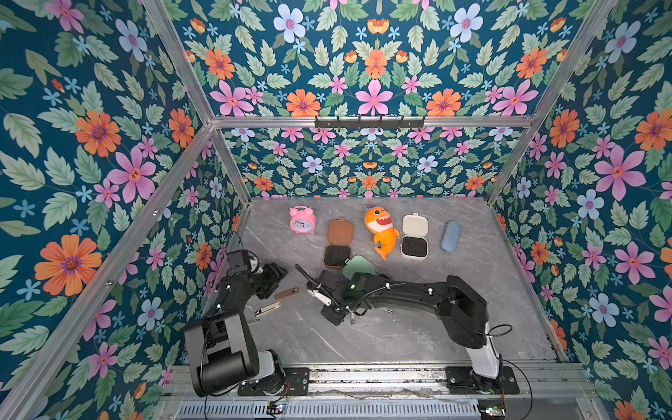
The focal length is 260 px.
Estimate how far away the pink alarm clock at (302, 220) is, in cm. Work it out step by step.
Real size ≈ 10.3 cm
Edge pixels: (290, 220), (315, 219)
Size in pixels = √((315 − 290)² + (220 − 219)²) = 25 px
Distance from the camera = focal length × real size ÷ size in pixels = 260 × 10.3 ÷ 25 = 107.1 cm
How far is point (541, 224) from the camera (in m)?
0.950
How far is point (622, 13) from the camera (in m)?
0.660
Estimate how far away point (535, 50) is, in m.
0.788
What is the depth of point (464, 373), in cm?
76.0
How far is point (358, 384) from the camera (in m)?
0.760
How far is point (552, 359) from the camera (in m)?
0.812
